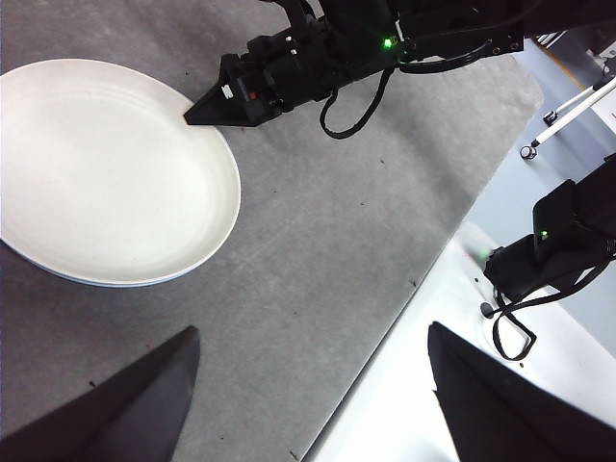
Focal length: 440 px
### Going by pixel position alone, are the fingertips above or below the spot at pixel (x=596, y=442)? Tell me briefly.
In the photo, the fingertips are above the spot at pixel (x=596, y=442).

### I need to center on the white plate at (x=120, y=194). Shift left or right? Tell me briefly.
Left, that's it.

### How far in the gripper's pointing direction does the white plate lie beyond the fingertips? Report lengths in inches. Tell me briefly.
Approx. 9.3 inches.

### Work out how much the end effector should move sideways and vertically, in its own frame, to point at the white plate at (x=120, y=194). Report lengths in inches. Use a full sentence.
Move the gripper 6.2 inches to the left and 1.0 inches down.

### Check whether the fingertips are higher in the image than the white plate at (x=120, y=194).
No.

